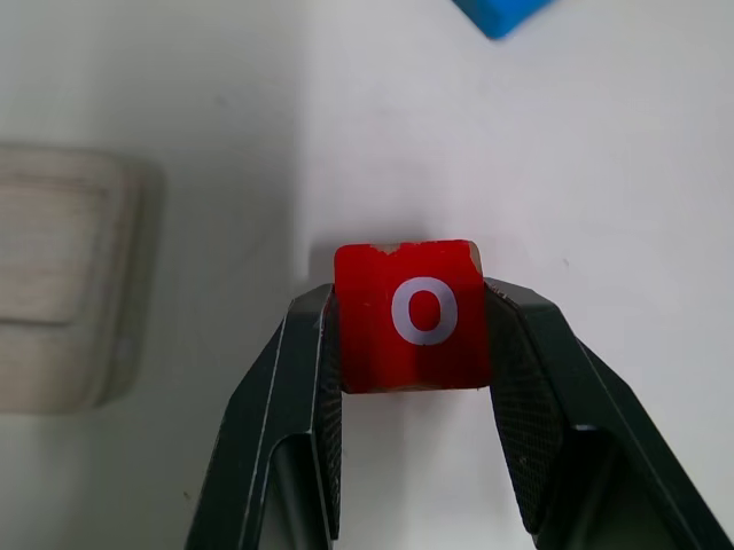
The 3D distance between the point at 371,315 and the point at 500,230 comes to 0.053 meters.
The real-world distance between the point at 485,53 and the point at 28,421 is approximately 0.162 meters.
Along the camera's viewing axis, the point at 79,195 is 0.119 meters out.
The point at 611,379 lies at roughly 0.064 meters from the camera.
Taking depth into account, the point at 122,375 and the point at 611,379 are 0.111 meters apart.
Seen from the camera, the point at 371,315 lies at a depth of 0.094 meters.
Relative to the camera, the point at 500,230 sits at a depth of 0.127 meters.
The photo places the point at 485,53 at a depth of 0.136 meters.
